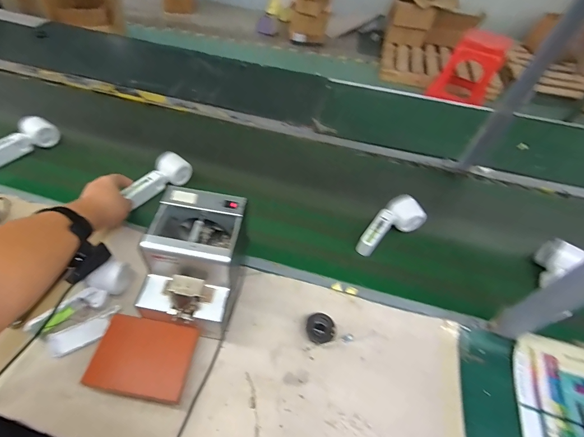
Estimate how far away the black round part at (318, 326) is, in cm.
50.5
